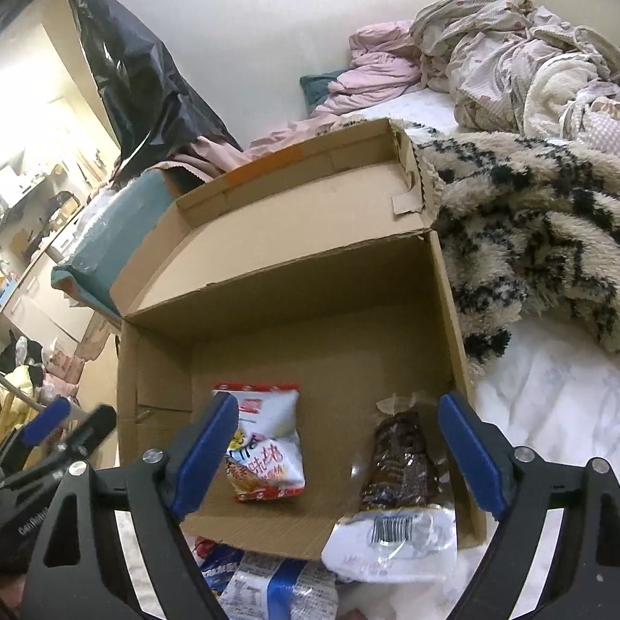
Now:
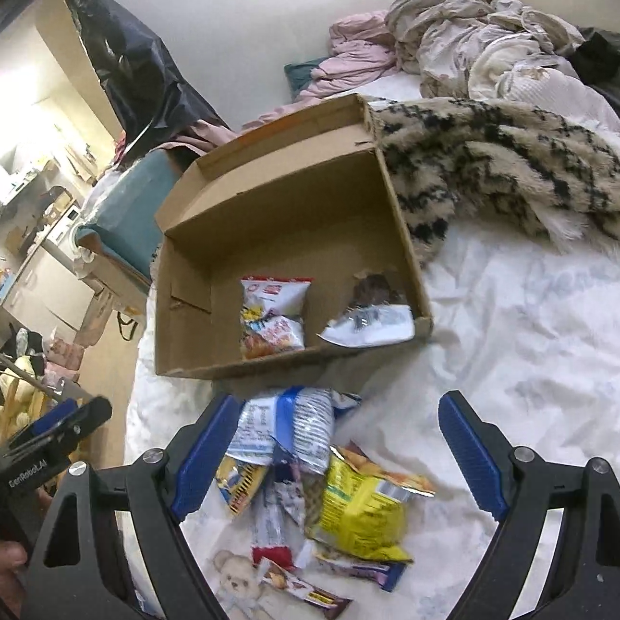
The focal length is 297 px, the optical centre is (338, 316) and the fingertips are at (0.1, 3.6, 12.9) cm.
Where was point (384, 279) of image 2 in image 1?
[418, 426]
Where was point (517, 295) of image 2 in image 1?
[586, 448]
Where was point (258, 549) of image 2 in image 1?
out of view
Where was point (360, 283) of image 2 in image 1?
[386, 425]
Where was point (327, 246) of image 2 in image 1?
[342, 350]
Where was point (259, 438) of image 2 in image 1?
[249, 613]
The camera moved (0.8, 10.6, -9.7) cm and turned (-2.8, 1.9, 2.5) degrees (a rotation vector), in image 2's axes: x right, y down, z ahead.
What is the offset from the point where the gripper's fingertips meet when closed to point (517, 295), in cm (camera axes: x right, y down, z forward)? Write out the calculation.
Same point in image 1: (586, 448)
Lens distortion: too large to triangulate
Estimated depth ≈ 25.5 cm
Right of the camera ≈ 17.9 cm
Down from the camera ≈ -2.1 cm
Offset = (right, down, depth) - fingertips = (17.9, -2.1, 25.5) - (0.1, 3.6, 12.9) = (17.8, -5.7, 12.6) cm
Between the fingers? no
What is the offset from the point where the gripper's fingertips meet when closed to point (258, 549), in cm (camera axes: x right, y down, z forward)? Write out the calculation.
Same point in image 1: out of view, so can't triangulate
Estimated depth ≈ 20.3 cm
Right of the camera ≈ -7.3 cm
Down from the camera ≈ 21.4 cm
Offset = (right, down, depth) - fingertips = (-7.3, 21.4, 20.3) - (0.1, 3.6, 12.9) = (-7.4, 17.8, 7.4) cm
Between the fingers? no
